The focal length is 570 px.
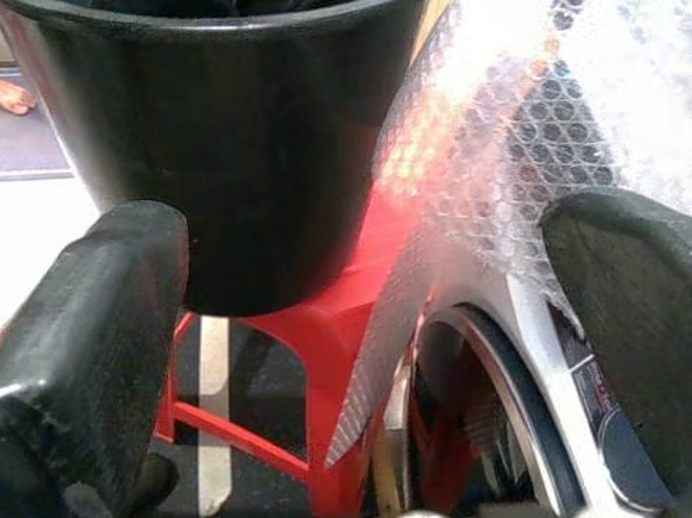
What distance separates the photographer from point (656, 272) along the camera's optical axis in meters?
0.073

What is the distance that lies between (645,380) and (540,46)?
0.504ft

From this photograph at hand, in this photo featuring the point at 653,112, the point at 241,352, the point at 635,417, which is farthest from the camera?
the point at 241,352

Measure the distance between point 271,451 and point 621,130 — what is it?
0.702 m

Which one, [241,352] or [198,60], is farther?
[241,352]

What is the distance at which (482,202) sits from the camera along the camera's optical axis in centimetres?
23.3

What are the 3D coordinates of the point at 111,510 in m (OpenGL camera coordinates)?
(-0.028, -0.030, -0.069)

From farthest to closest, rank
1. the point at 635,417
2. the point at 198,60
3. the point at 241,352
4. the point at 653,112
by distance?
the point at 241,352 → the point at 198,60 → the point at 653,112 → the point at 635,417

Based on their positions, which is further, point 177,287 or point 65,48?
point 65,48

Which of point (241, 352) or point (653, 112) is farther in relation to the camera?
point (241, 352)

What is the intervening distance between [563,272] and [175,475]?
92.6 centimetres

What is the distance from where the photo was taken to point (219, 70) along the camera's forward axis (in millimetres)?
245

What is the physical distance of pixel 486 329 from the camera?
40.2 cm

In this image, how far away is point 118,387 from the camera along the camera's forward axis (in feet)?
0.219

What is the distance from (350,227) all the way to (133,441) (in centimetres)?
37.3

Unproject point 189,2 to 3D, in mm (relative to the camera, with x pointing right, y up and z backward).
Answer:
(-71, 117, -252)

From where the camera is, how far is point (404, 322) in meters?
0.469

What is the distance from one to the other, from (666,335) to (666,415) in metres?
0.011

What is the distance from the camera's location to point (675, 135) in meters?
0.173

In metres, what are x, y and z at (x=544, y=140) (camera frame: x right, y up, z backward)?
(0.074, 0.044, -0.212)

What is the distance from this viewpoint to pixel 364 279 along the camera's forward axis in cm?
51.1

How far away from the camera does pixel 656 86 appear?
0.588ft

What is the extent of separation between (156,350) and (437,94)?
0.180 meters
